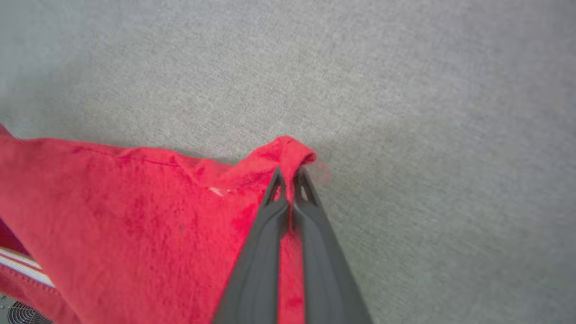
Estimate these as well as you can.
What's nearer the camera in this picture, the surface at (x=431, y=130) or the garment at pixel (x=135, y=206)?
the surface at (x=431, y=130)
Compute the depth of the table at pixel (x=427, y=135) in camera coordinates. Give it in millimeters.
138 millimeters
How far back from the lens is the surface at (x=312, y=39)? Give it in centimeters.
16.0 centimeters
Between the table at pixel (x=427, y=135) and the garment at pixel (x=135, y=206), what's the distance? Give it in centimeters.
21.2 centimeters
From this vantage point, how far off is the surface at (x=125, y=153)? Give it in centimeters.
17.2 centimeters
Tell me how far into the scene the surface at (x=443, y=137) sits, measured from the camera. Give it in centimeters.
13.6 centimeters
